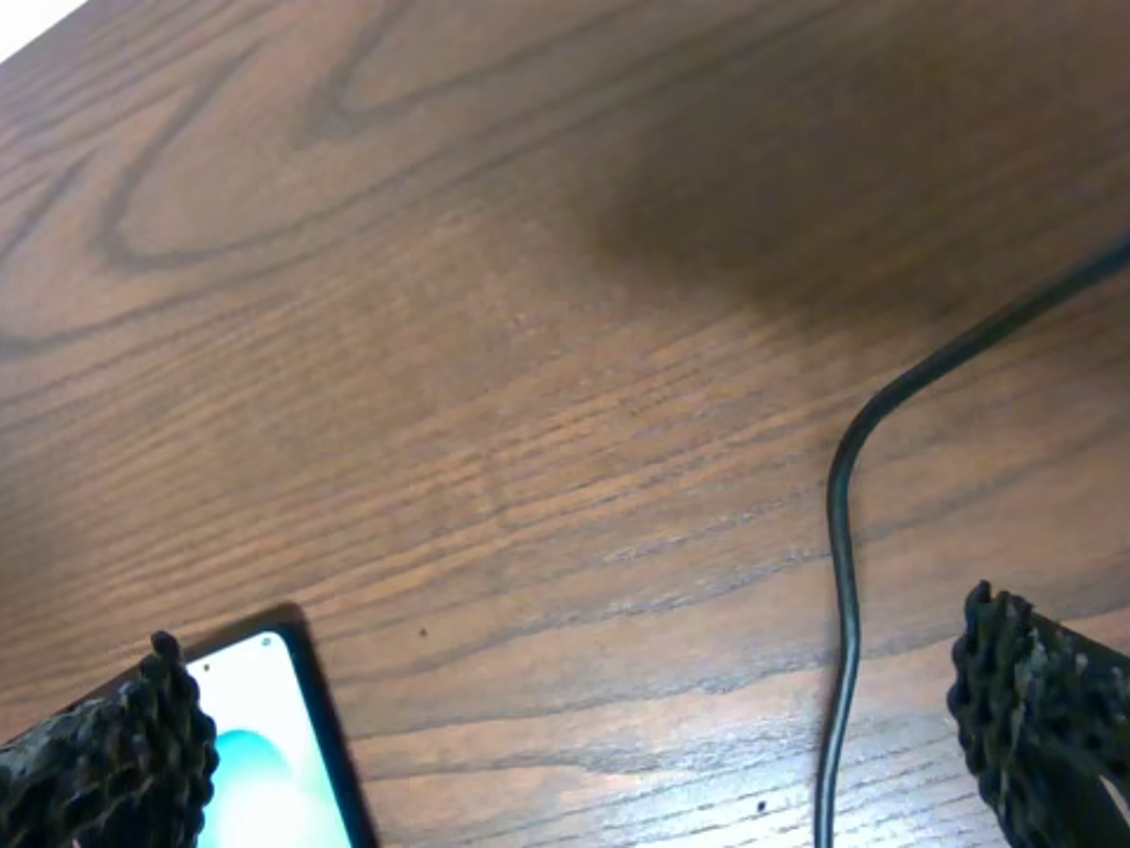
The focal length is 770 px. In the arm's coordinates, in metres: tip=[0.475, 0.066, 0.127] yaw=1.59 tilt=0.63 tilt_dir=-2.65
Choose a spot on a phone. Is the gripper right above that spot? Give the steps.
Phone: at (286, 802)
Going straight down, the gripper lands at: (703, 596)
Gap right in the picture ≈ -0.137 m
Gap up in the picture ≈ -0.072 m
Picture right, in the arm's axes = (cos(yaw), sin(yaw)) = (cos(1.59), sin(1.59)) = (-0.019, 1.000)
Picture up, in the arm's axes = (-sin(yaw), cos(yaw)) = (-1.000, -0.019)
Move = gap right · picture right + gap up · picture up = -0.137 · (-0.019, 1.000) + (-0.072) · (-1.000, -0.019) = (0.075, -0.136) m
Goal = tip + move = (0.475, 0.066) + (0.075, -0.136) = (0.550, -0.070) m
Distance to move = √(0.075² + (-0.136)²) = 0.155 m
Lined up (within 0.02 m)? 0.155 ≥ 0.02, so no
